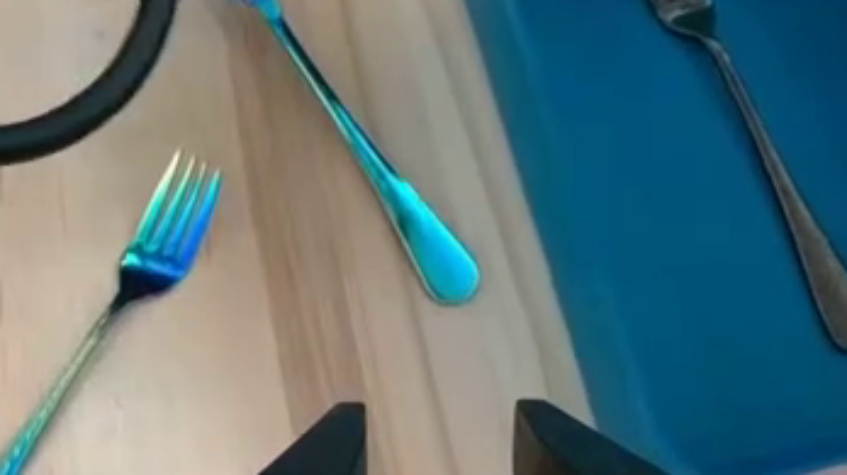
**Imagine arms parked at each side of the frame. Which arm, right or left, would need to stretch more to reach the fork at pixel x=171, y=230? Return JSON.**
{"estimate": "right"}

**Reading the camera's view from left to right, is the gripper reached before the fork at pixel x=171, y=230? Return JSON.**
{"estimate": "no"}

